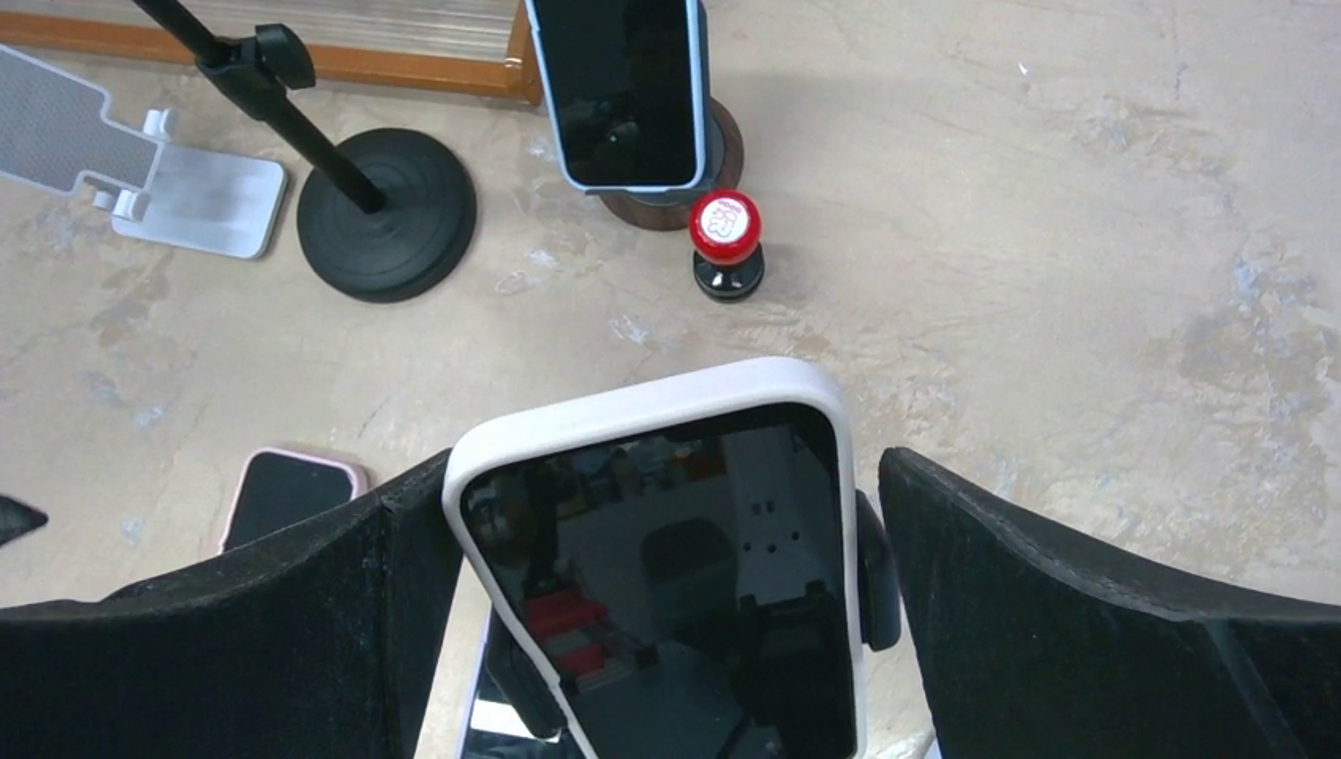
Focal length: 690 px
**Going by the picture, should the taller stand at pixel x=388, y=190 be shifted right or left to make it less off-centre?**
Right.

**If you pull the taller stand at pixel x=388, y=190 toward the centre of the photo, on which side of it are you, left or right?**
Right.

**Which is nearer to bumping into the top border of the picture: the red knob or the phone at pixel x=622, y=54?**
The phone.

